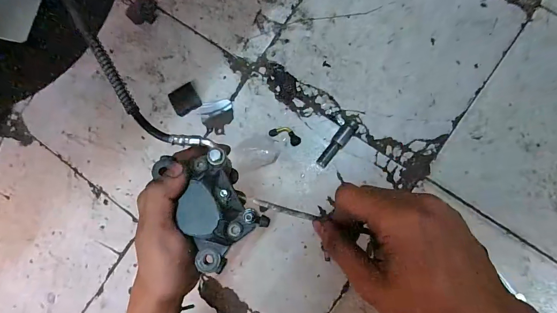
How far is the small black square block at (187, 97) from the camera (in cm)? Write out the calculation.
Edge pixels: (172, 106), (197, 92)
True span ≈ 4.6 cm
Span in the image = √((197 − 172)² + (106 − 92)²) = 29 px
Focal length ≈ 300 px
Distance from the camera = focal length × true span / span in the image = 300 × 4.6 / 29 = 47.6 cm
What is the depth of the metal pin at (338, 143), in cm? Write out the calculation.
Edge pixels: (352, 124), (319, 166)
True span ≈ 7.9 cm
Span in the image = √((352 − 319)² + (166 − 124)²) = 53 px
Distance from the camera = focal length × true span / span in the image = 300 × 7.9 / 53 = 44.7 cm
